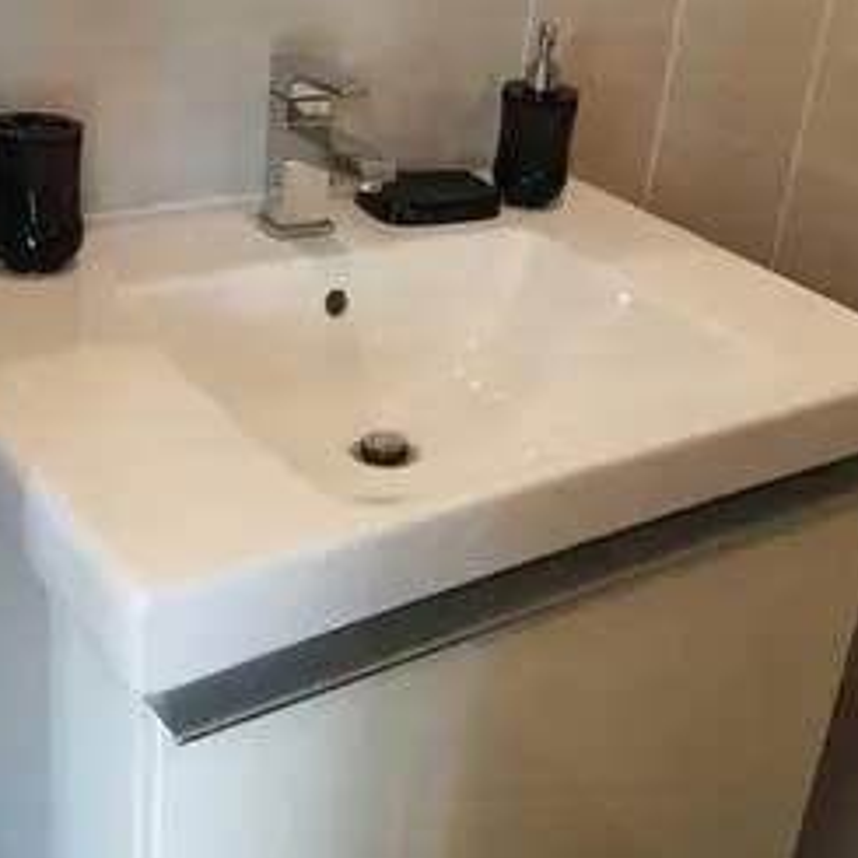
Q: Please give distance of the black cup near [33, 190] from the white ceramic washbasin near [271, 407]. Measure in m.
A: The 3D distance between the black cup near [33, 190] and the white ceramic washbasin near [271, 407] comes to 0.22 meters.
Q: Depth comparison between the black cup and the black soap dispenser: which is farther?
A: Of the black cup and the black soap dispenser, the camera is farther from the black soap dispenser.
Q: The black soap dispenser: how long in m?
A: A ruler laid along the black soap dispenser would read about 0.14 meters.
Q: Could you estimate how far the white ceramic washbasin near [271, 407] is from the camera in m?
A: The depth of the white ceramic washbasin near [271, 407] is 1.46 meters.
